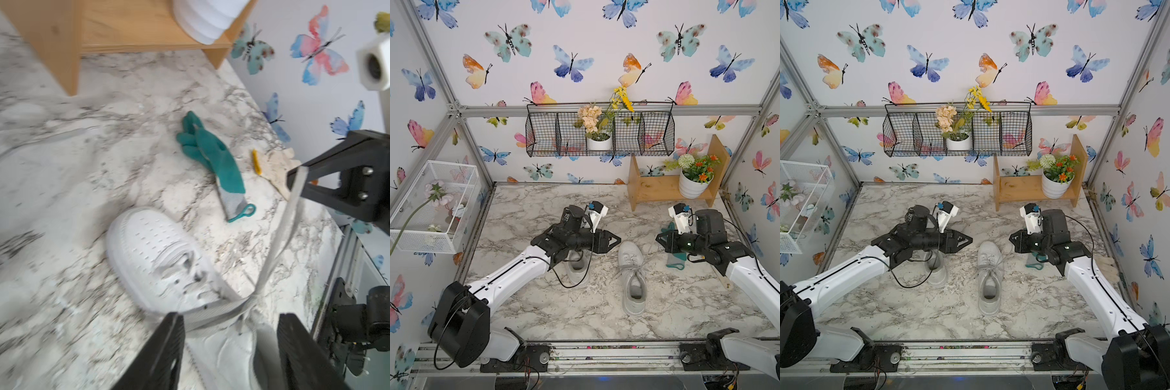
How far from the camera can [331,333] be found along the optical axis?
15.12 inches

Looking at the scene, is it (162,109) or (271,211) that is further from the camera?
(271,211)

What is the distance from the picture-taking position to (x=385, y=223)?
15.4 cm

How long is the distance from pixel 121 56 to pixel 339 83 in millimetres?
497

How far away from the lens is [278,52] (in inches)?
22.41

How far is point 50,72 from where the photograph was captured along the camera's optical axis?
34.2cm

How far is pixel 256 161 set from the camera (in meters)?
0.479

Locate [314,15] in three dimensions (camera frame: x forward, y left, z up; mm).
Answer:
(487, -287, 401)

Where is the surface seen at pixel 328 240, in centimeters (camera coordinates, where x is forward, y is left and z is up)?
(52.5, -35.2, -11.2)

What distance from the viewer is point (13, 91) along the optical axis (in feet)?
1.019

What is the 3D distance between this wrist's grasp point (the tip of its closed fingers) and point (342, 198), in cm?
14.6

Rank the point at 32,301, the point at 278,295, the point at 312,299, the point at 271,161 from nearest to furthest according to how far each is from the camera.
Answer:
the point at 32,301
the point at 278,295
the point at 312,299
the point at 271,161

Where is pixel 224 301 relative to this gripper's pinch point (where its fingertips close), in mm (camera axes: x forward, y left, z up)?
(126, -16, -50)

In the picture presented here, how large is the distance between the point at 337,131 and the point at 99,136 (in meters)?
0.563

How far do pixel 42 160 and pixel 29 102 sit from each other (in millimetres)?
79

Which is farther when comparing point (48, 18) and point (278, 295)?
point (278, 295)

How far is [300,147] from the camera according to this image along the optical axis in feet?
2.058

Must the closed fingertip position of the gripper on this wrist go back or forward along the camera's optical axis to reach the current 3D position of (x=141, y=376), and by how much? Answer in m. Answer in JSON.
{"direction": "back", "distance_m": 0.031}

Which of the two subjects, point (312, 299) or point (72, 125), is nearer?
point (72, 125)

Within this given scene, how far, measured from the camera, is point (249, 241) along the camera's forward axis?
0.395m

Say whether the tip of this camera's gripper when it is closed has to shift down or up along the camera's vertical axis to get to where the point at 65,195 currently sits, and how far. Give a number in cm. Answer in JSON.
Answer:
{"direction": "up", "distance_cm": 5.1}

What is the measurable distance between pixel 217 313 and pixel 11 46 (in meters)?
0.408

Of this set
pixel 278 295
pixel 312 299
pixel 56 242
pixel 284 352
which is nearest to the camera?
pixel 284 352

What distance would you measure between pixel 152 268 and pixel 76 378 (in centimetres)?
11.6

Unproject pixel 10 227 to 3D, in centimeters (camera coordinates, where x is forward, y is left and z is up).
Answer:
(25.4, 18.2, -3.1)

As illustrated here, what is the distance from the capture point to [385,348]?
31.2 cm

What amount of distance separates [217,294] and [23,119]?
11.87 inches
